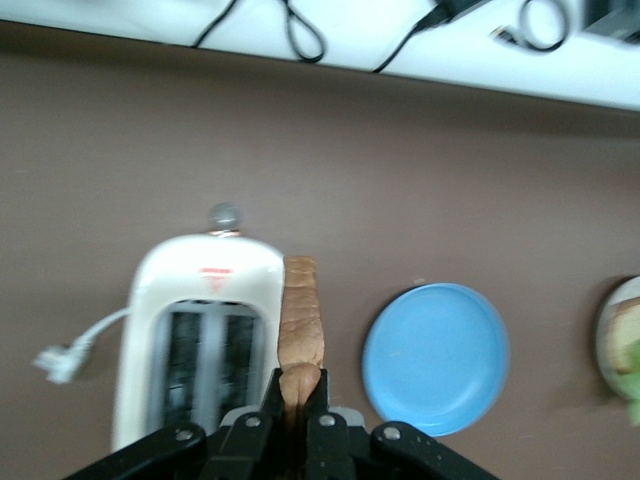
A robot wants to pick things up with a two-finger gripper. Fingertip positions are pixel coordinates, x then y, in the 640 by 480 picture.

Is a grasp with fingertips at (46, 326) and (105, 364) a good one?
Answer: Yes

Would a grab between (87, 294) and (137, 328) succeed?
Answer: No

